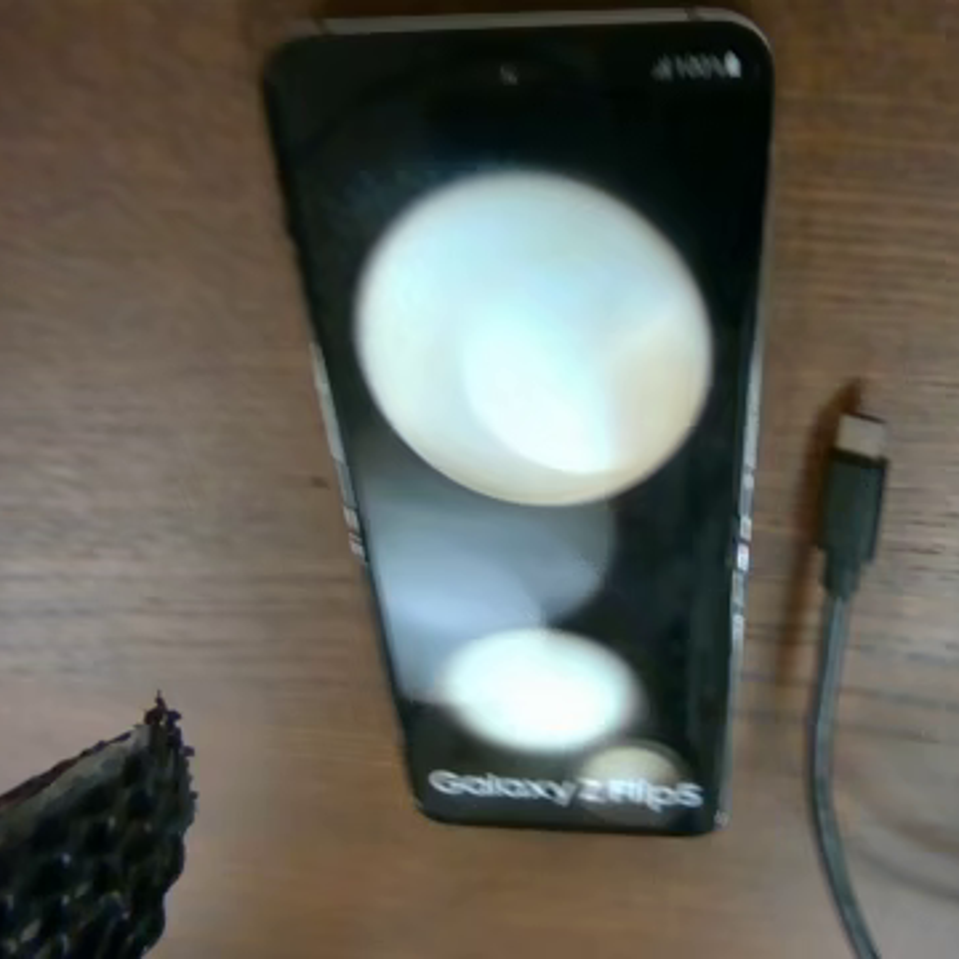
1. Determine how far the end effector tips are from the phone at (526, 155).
3.3 inches
